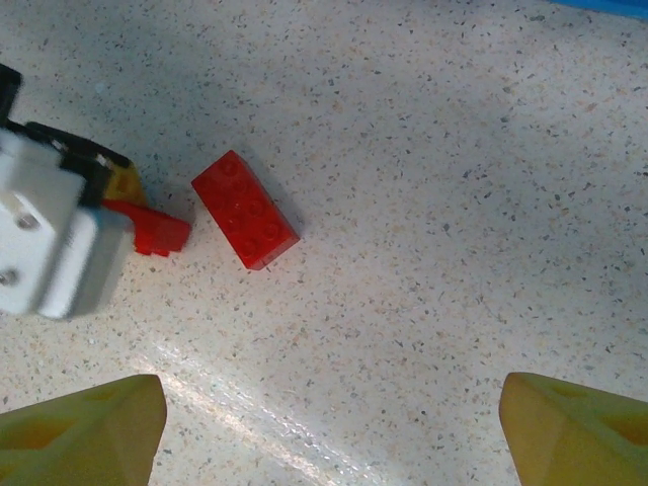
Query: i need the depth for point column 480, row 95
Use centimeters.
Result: About 22.1cm from the camera.
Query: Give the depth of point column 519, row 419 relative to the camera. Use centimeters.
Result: 8.5cm or so.
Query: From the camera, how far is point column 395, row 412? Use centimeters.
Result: Depth: 21.2cm.
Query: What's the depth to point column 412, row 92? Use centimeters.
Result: Maybe 22.9cm.
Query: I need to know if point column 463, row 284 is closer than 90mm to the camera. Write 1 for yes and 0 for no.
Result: 0
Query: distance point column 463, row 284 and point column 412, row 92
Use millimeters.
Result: roughly 113mm
